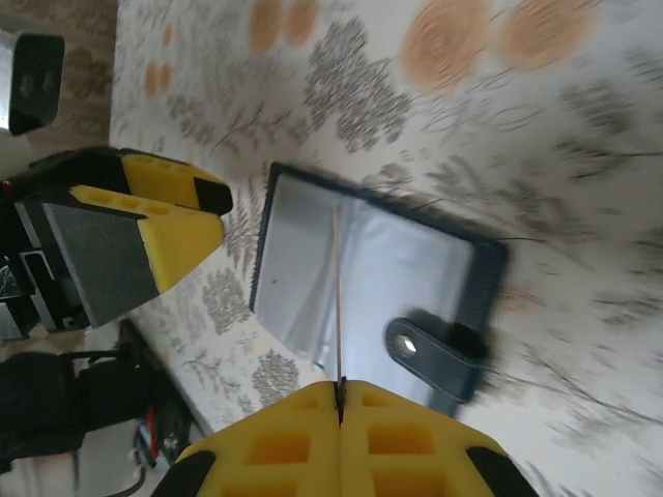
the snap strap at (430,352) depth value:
6.4 inches.
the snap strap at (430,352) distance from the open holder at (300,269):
4.2 inches.
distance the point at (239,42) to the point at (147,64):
7.8 inches.
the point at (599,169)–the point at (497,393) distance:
3.6 inches.
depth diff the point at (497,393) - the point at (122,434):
-14.8 inches.
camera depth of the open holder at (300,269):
9.7 inches.
